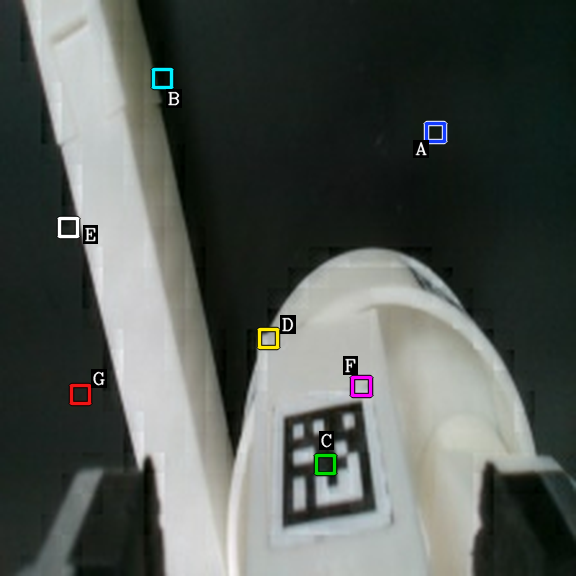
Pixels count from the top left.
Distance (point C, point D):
36mm.
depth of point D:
119mm.
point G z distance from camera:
161mm.
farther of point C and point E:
Point E.
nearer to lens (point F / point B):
Point F.
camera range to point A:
142mm.
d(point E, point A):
135mm.
